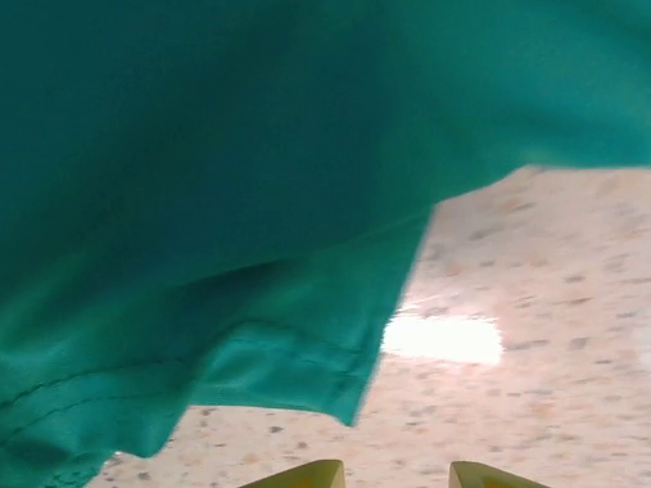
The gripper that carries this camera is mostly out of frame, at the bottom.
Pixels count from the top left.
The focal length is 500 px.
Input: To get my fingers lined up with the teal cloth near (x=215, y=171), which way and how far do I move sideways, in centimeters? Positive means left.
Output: +3.4
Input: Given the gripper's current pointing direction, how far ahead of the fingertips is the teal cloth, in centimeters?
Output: 2.4
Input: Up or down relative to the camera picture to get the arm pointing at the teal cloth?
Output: up
